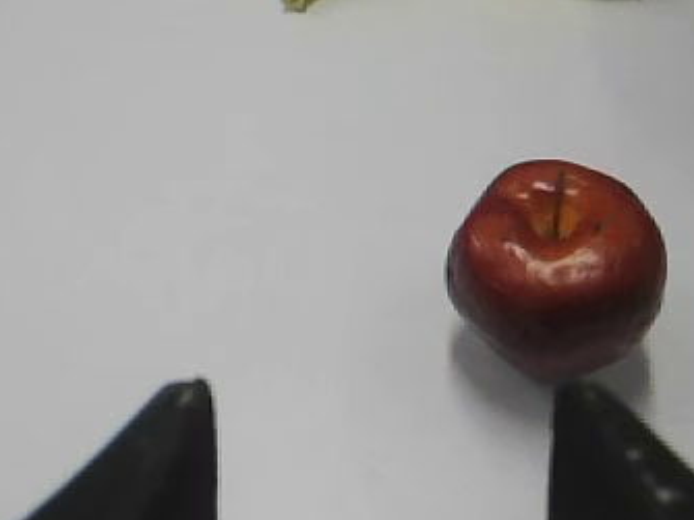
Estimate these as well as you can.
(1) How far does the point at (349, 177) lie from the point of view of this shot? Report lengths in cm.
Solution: 43.2
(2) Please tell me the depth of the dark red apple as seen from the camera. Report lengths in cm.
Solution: 32.2
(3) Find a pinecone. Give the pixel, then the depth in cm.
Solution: not found
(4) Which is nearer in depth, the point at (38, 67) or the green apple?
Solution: green apple not found
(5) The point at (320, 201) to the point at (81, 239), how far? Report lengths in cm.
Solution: 9.8
